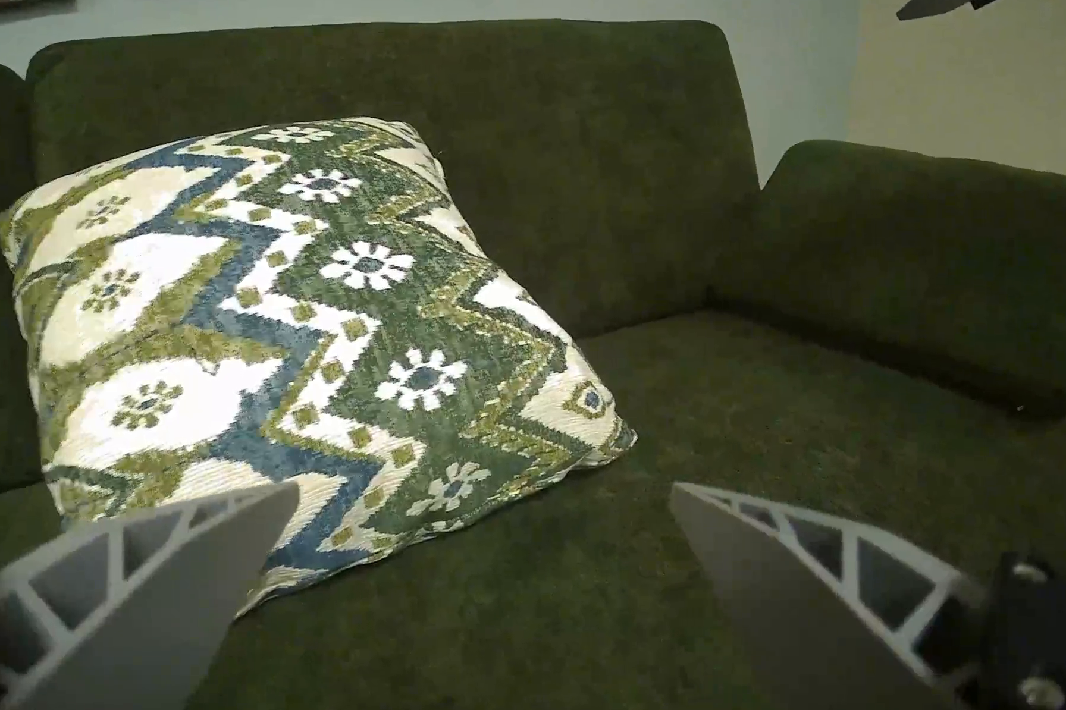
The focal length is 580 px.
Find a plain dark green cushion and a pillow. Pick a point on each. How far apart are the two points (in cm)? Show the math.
Plain dark green cushion: pixel (974, 273), depth ~ 54.0 cm
Pillow: pixel (260, 305), depth ~ 34.9 cm
Gap across the image ~ 65.2 cm
Depth gap = 54.0 - 34.9 = 19.1 cm
Distance = sqrt(gap across the image**2 + depth gap**2) = sqrt(65.2**2 + 19.1**2) = 67.9 cm
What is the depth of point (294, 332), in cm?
34.9
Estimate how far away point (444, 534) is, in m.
0.425
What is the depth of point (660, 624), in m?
0.351
